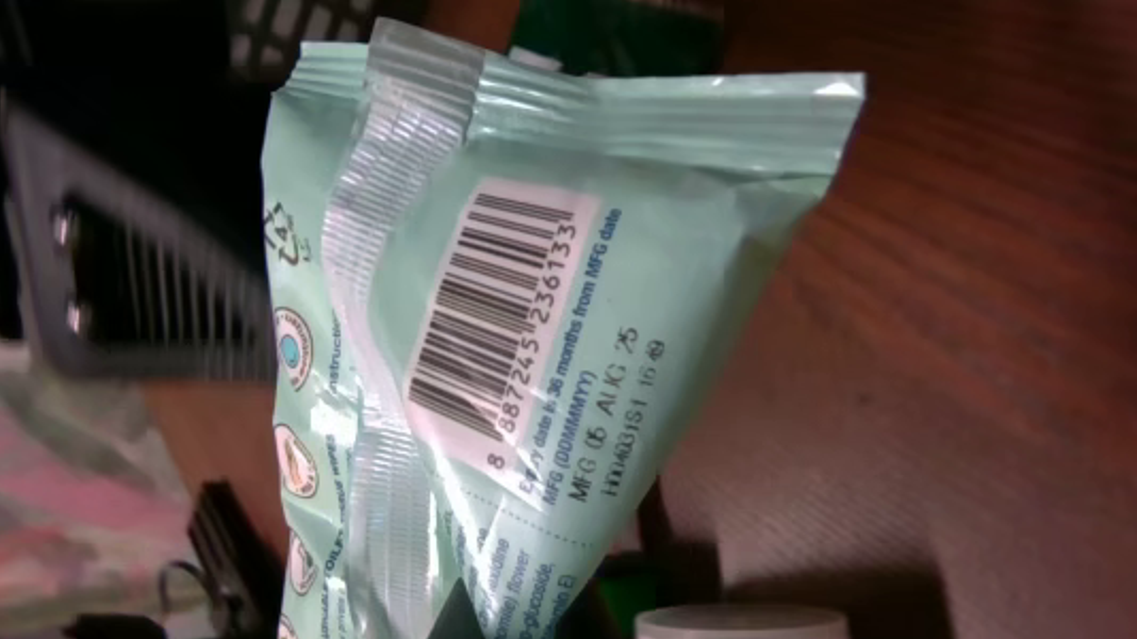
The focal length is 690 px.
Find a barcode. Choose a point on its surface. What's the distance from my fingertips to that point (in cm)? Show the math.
Where the fingertips would meet: pixel (511, 632), depth ≈ 9.5 cm
Barcode: pixel (512, 260), depth ≈ 7.7 cm
Ahead = object depth − fingertip depth = 7.7 − 9.5 = -1.8 cm
Right of the fingertips ≈ 0.0 cm
Down from the fingertips ≈ -4.8 cm
Straight-line distance = √(ahead² + right² + down²) = √((-1.8)² + 0.0² + (-4.8)²) = 5.1 cm
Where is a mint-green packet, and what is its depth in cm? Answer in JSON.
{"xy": [565, 211], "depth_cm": 7.3}
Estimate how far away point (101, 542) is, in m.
1.047
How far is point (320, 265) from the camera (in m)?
0.104
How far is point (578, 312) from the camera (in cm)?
7.1
